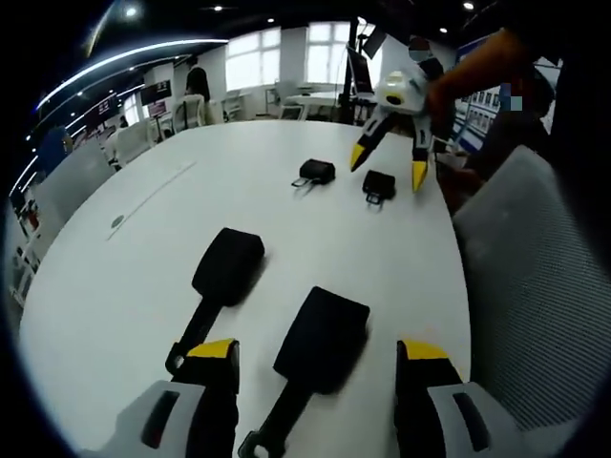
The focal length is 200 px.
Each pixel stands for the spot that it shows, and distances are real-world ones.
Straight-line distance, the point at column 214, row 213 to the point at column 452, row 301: 328 mm.
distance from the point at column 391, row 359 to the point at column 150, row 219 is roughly 397 mm
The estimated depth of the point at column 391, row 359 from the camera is 139 mm.
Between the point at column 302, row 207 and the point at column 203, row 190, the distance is 194 mm.
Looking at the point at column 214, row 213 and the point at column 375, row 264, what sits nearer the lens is the point at column 375, row 264.
